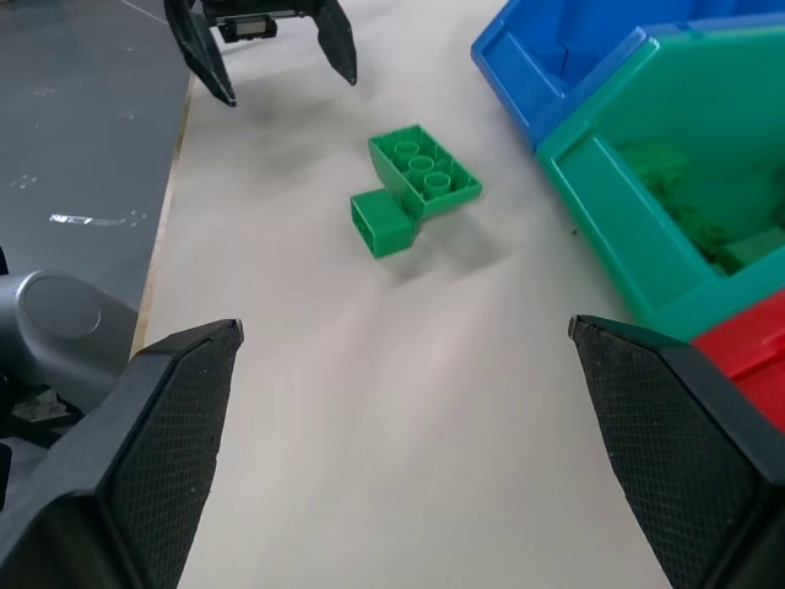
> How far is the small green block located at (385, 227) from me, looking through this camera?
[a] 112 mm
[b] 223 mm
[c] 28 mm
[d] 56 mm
b
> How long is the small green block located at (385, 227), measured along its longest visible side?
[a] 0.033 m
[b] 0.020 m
a
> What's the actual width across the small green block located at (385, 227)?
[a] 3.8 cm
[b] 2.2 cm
b
